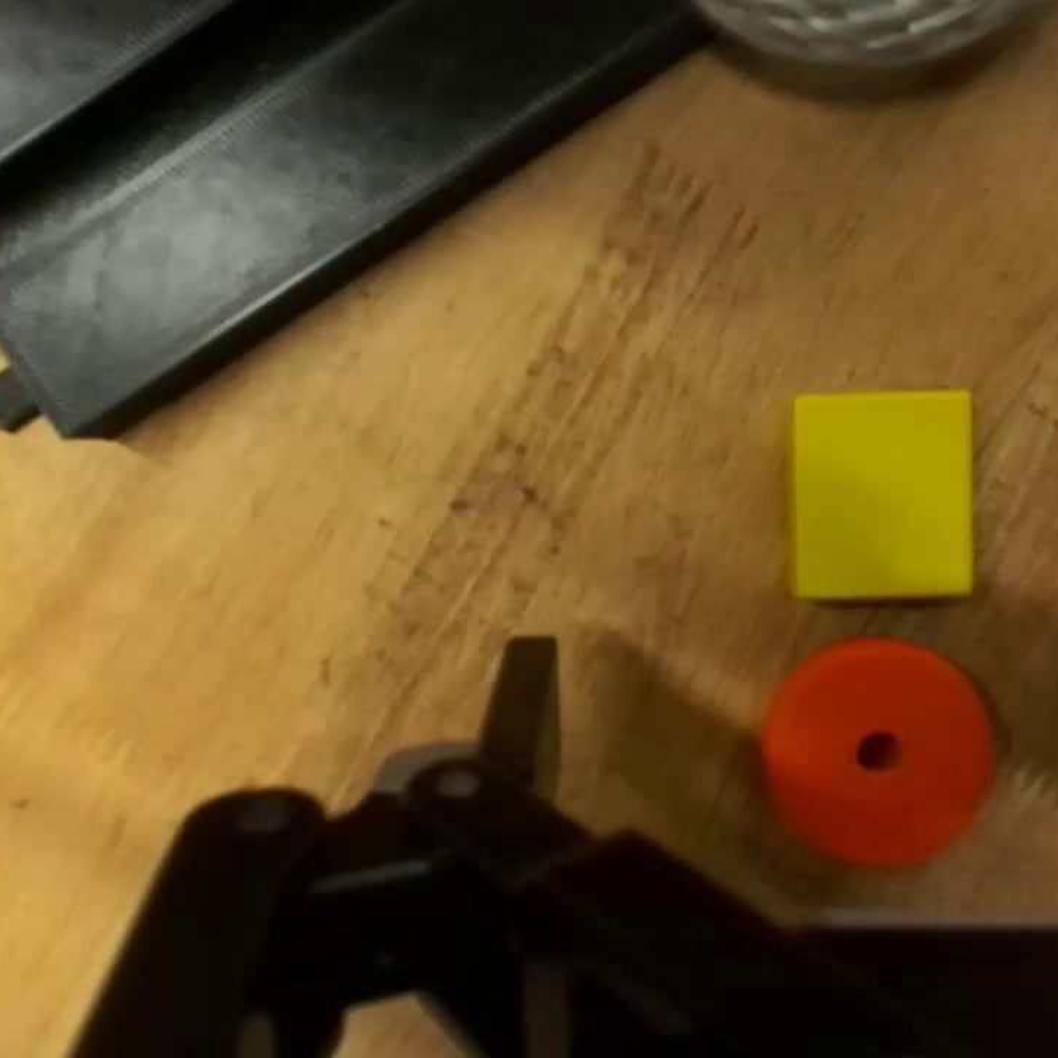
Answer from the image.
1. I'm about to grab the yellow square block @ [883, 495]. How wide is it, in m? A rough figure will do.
0.03 metres.
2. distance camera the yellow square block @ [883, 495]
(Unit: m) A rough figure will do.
0.17 metres.
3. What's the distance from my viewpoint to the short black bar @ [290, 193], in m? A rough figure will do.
0.16 metres.
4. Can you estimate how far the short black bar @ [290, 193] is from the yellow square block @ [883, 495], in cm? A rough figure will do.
10 centimetres.
